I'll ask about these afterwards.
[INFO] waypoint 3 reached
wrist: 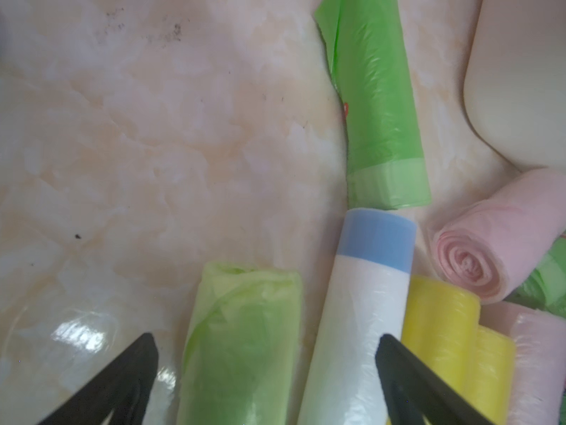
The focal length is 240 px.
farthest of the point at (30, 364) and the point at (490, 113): the point at (490, 113)
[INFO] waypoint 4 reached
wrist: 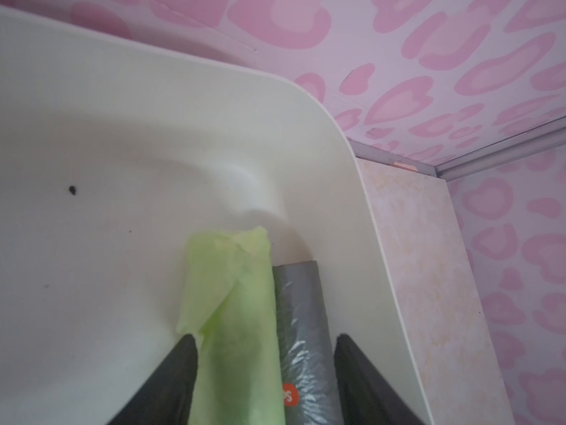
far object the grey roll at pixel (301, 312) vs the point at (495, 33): the point at (495, 33)
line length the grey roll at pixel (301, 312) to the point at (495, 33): 0.258 m
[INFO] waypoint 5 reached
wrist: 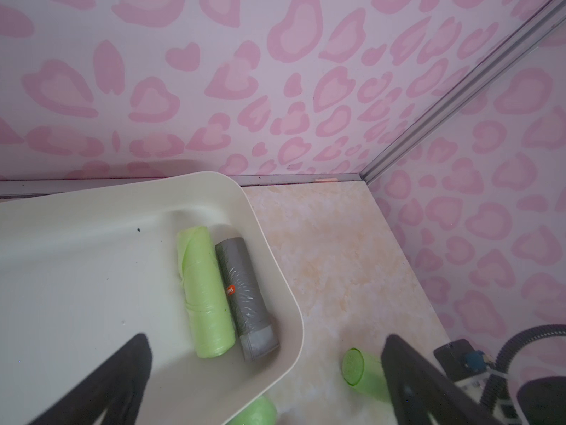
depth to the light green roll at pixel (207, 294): 0.278 m
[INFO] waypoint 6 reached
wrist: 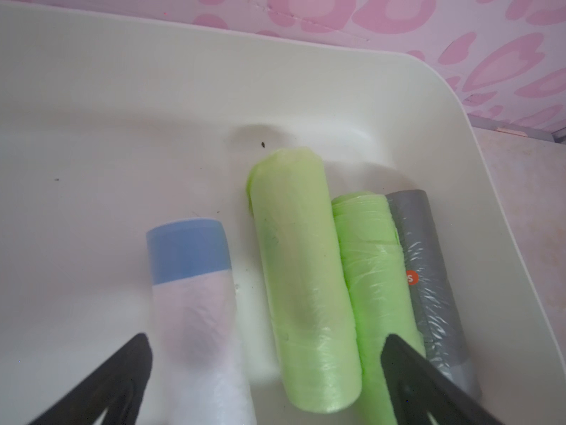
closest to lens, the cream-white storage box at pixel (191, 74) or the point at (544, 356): the cream-white storage box at pixel (191, 74)
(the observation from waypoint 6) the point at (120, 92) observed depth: 0.135 m
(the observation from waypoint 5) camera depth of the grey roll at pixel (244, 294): 0.307 m
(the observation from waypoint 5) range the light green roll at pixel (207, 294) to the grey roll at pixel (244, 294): 0.050 m
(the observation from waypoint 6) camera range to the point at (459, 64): 0.283 m
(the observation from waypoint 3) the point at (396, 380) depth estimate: 0.084 m
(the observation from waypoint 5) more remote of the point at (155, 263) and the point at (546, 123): the point at (546, 123)
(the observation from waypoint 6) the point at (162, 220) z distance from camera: 0.158 m
